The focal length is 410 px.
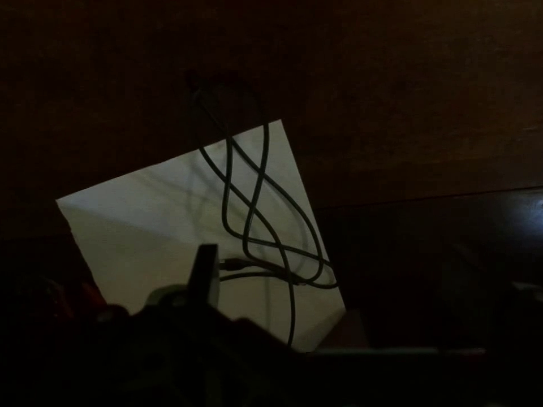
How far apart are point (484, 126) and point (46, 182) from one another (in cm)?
44.4

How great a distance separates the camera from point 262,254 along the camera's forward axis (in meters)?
0.463

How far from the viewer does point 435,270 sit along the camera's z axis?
0.480 metres

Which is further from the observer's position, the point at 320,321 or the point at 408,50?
the point at 320,321

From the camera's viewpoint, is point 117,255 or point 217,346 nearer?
point 217,346

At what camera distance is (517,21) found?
365 millimetres

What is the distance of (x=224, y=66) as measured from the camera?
1.242 feet

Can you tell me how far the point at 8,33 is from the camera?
368 mm

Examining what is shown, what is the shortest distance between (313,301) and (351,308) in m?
0.049

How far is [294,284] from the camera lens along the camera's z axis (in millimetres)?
480

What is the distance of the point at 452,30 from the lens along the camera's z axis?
0.368 meters

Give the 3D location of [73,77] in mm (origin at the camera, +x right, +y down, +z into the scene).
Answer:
(-186, -118, 384)

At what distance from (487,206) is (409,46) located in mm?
189

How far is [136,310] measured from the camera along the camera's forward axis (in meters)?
0.501

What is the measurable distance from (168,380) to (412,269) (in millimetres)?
414

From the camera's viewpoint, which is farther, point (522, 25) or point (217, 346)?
point (522, 25)

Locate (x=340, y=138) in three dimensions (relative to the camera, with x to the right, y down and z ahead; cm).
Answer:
(6.7, -6.3, 40.9)

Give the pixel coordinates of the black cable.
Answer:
(280, 246)
